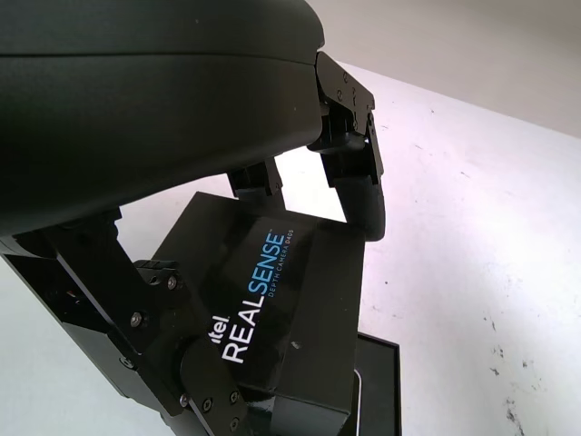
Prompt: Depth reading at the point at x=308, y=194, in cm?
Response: I'd say 31.1 cm.

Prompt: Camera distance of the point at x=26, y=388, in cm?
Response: 17.7 cm or so.

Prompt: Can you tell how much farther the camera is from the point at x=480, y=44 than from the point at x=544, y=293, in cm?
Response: Just about 16.9 cm.

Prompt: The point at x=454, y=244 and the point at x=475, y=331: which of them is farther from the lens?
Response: The point at x=454, y=244 is farther.

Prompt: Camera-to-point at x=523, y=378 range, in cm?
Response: It's 23.3 cm away.

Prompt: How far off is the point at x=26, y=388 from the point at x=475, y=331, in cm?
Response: ~27.4 cm

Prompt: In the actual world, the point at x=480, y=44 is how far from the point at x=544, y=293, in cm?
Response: 33.5 cm or so.

